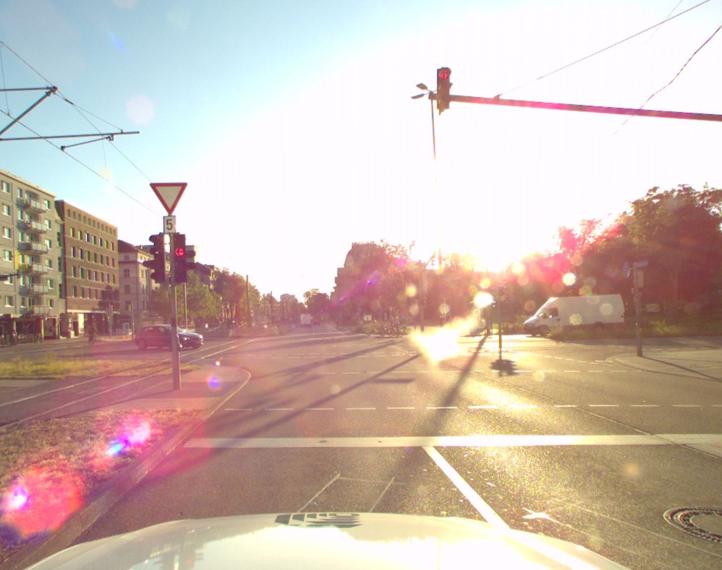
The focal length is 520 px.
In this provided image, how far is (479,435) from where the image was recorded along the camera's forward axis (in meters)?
6.90

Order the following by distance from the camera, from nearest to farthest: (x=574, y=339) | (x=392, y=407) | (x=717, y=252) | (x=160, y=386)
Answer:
1. (x=392, y=407)
2. (x=160, y=386)
3. (x=574, y=339)
4. (x=717, y=252)

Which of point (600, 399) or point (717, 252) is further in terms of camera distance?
point (717, 252)

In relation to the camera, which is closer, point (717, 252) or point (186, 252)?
point (186, 252)

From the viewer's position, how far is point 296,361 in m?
18.8

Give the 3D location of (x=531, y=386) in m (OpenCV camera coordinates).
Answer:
(3.67, 2.22, 11.63)

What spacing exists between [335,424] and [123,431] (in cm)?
293

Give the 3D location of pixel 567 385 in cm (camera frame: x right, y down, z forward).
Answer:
(449, 223, 1184)

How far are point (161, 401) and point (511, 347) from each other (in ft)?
62.3

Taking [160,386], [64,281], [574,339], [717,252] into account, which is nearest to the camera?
[160,386]

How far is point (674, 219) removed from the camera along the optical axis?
151ft

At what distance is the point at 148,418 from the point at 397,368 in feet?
30.1

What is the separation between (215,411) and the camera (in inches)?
327

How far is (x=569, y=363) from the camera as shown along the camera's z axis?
17937 millimetres

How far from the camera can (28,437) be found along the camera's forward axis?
6.49 m

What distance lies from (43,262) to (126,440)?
74769 millimetres

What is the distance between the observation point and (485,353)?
21.4 meters

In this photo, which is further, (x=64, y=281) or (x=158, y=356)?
(x=64, y=281)

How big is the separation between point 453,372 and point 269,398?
6598 millimetres

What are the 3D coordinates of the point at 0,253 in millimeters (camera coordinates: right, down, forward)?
(-43621, -3832, 58424)

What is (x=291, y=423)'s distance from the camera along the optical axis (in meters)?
7.47

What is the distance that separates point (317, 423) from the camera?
294 inches

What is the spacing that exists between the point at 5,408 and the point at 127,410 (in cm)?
293
